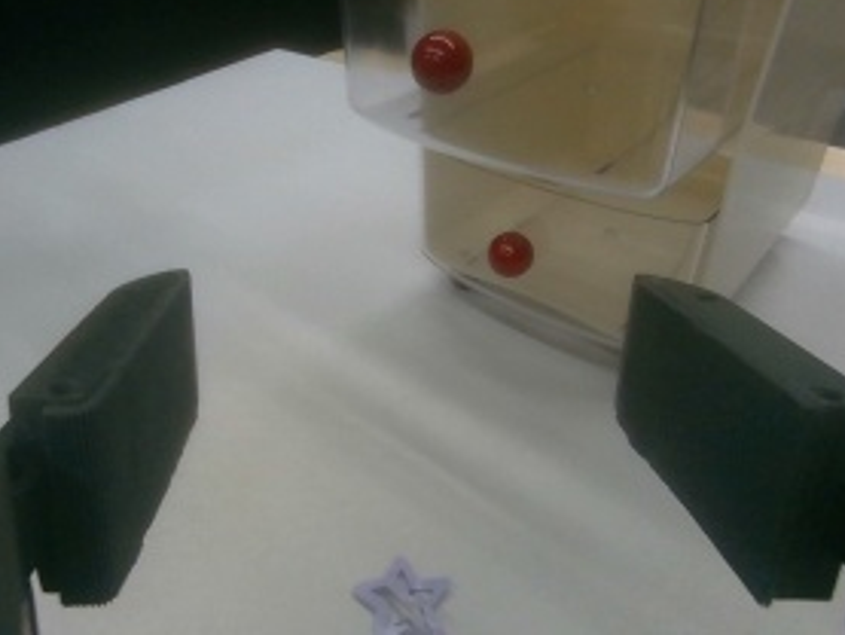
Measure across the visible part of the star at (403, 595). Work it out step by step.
Physical size ≈ 3.0 cm
Opposite edges: (352, 595), (449, 595)
Size in the image = 449 - 352 = 97 px
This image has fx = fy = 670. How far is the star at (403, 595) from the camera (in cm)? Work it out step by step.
Distance = focal length * physical size / size in the image = 670 * 3.0 / 97 = 20.7 cm
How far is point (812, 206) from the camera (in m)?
0.369
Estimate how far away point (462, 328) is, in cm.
30.9
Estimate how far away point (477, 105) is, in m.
0.192
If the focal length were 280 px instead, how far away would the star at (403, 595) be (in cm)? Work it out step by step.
Distance = focal length * physical size / size in the image = 280 * 3.0 / 97 = 8.7 cm
